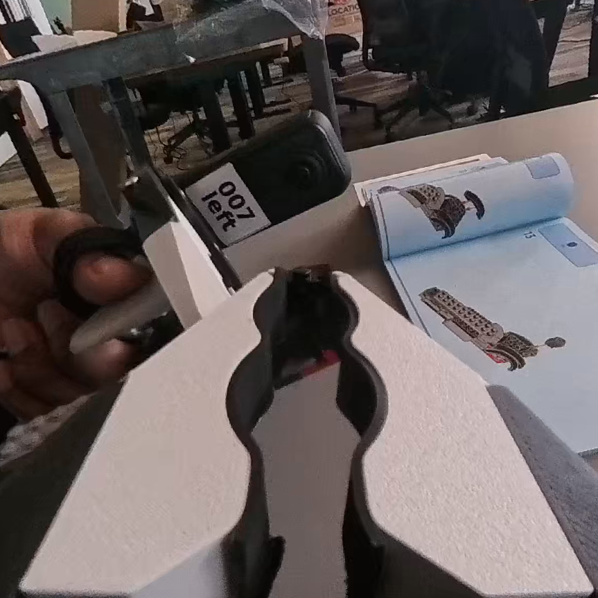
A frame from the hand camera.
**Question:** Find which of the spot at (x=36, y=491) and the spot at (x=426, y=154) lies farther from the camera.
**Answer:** the spot at (x=426, y=154)

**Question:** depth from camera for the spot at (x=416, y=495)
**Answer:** about 7.5cm

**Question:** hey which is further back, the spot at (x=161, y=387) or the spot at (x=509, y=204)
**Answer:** the spot at (x=509, y=204)

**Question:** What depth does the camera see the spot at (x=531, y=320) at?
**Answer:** about 29.3cm

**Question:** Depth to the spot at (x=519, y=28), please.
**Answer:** about 128.2cm

